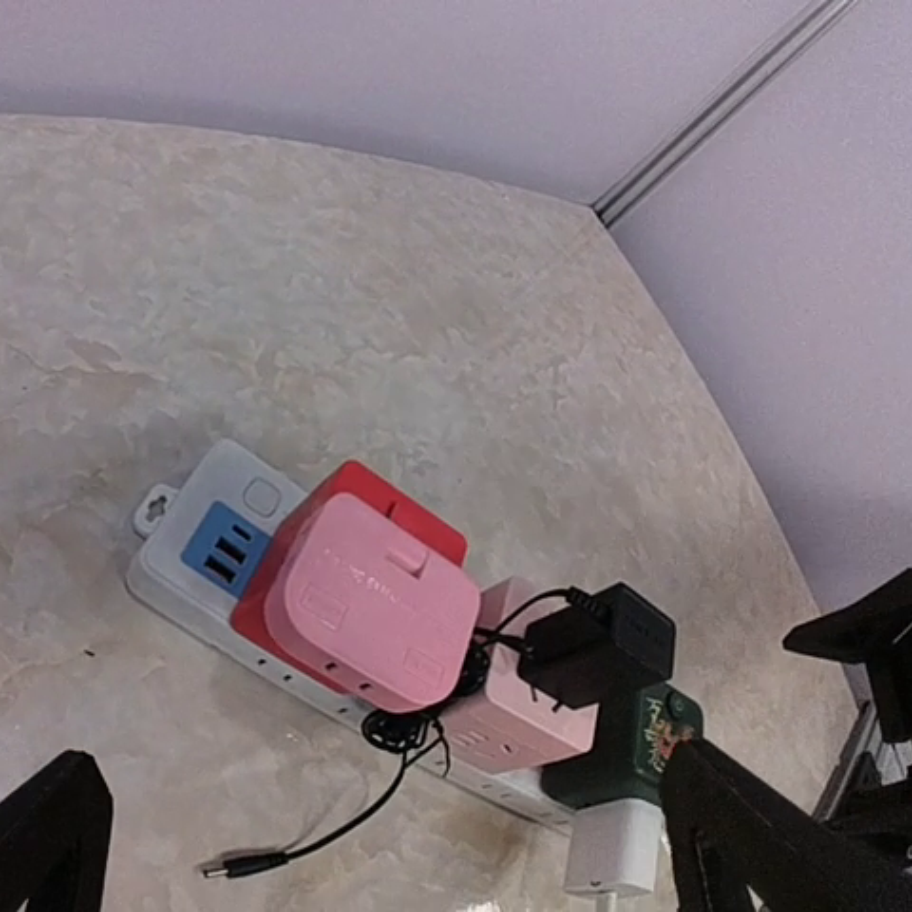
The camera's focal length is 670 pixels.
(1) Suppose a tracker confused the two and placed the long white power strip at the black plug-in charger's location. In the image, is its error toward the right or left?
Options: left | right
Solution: right
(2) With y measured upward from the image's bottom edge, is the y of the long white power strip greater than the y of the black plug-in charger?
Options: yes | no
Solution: yes
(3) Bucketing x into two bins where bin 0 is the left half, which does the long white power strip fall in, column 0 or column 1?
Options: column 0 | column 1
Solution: column 0
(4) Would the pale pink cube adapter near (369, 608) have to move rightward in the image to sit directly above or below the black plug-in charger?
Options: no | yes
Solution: yes
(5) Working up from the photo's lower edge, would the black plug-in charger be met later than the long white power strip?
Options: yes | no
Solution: no
